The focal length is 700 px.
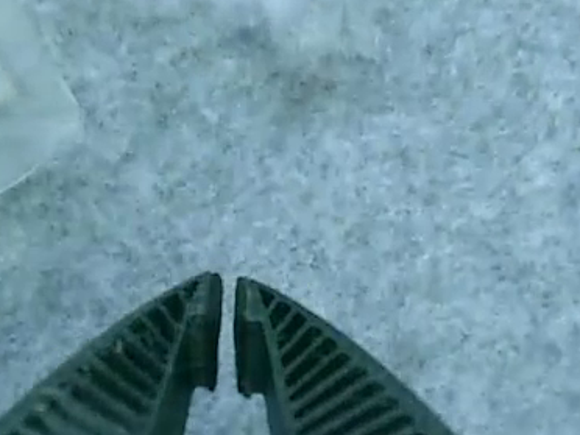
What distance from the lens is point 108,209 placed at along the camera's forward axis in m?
0.137

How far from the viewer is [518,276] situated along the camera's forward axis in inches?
5.50

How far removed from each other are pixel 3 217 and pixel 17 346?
25 mm

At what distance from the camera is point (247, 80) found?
14.0 cm

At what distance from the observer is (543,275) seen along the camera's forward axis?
0.140 metres

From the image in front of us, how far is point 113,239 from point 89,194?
0.033 feet

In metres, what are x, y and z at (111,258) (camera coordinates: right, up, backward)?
(-0.035, -0.008, -0.136)

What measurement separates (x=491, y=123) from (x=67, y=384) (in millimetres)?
94

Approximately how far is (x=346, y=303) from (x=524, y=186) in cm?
4.2

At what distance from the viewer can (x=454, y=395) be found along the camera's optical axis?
0.138 meters

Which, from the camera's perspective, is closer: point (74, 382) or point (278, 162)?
point (74, 382)

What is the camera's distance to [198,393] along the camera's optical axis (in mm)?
134

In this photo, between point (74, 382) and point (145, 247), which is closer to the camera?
point (74, 382)

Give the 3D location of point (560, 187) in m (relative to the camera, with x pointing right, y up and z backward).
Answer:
(0.054, 0.006, -0.141)

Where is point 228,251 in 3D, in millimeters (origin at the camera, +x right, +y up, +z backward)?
(-12, -7, -137)

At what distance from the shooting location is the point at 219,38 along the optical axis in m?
0.140

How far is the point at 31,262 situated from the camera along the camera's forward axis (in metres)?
0.136

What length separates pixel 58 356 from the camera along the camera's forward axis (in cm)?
13.5

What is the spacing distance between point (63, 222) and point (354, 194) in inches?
2.26

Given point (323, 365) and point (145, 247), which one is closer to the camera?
point (323, 365)
